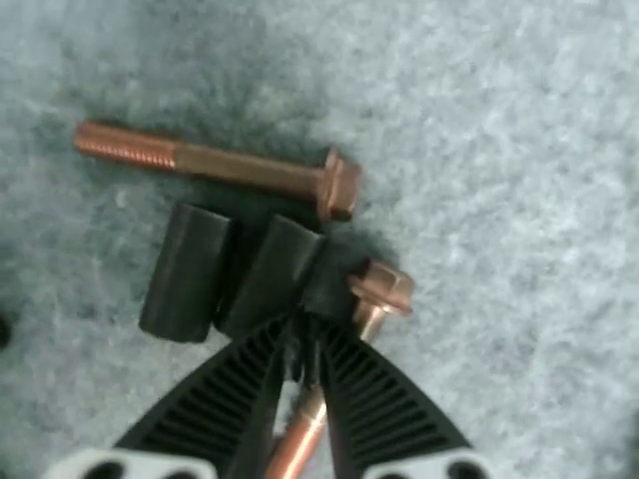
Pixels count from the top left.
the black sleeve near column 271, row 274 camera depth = 11.5 cm
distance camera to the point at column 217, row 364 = 10.0 cm
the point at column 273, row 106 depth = 12.0 cm
